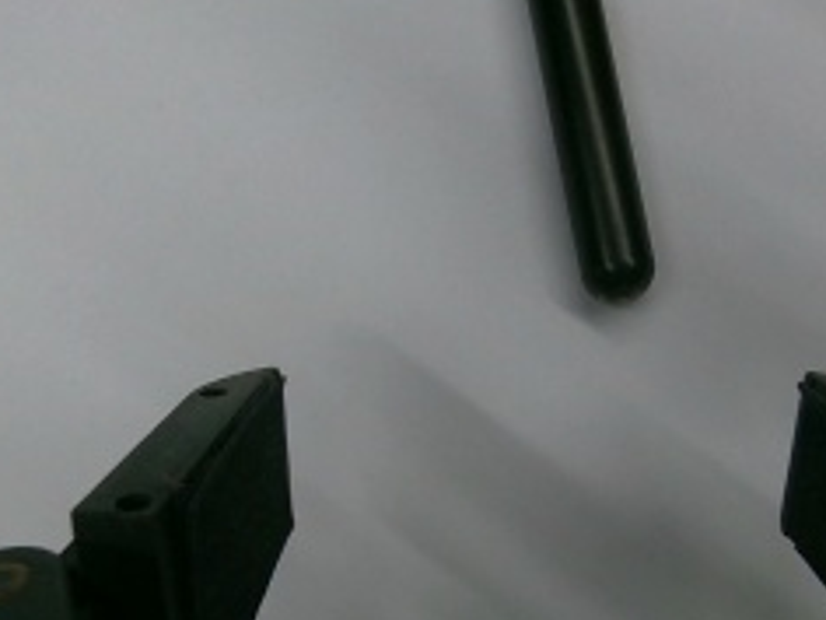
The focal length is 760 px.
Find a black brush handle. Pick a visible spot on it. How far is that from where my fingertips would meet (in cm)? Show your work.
Where the fingertips would meet: pixel (530, 446), depth: about 11.2 cm
Black brush handle: pixel (603, 201), depth: about 11.8 cm
Ahead = object depth - fingertip depth = 11.8 - 11.2 = 0.6 cm
Right of the fingertips: about 1.2 cm
Down from the fingertips: about -3.8 cm
Distance = sqrt(ahead^2 + right^2 + down^2) = sqrt(0.6^2 + 1.2^2 + (-3.8)^2) = 4.0 cm
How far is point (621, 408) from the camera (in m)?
0.127
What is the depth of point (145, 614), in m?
0.066
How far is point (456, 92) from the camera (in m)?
0.132
